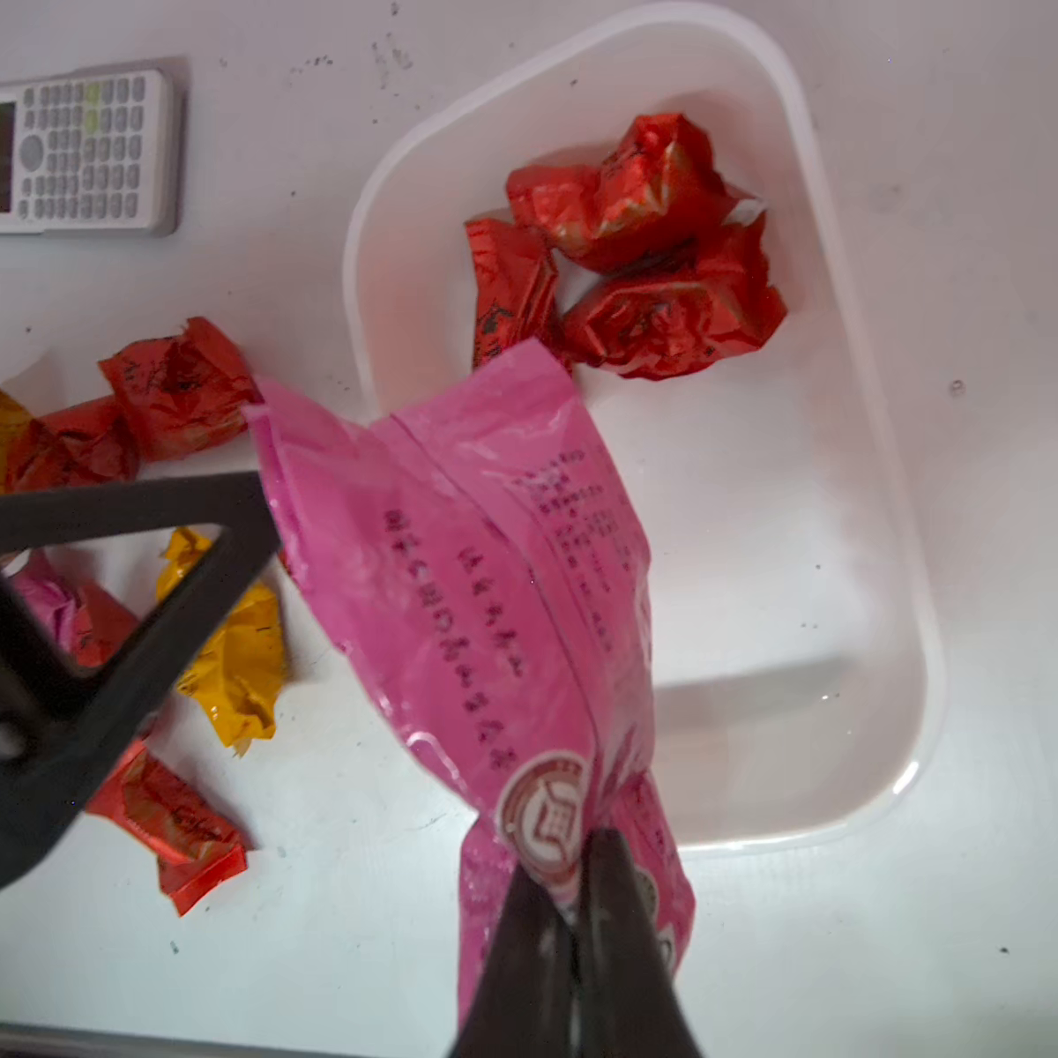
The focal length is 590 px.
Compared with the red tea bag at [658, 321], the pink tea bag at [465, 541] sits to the left in the photo.
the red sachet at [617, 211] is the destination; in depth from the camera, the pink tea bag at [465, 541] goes farther
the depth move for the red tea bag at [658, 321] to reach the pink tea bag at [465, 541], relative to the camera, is closer
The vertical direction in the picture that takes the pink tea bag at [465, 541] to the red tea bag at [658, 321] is up.
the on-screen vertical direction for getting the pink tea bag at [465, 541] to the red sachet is up
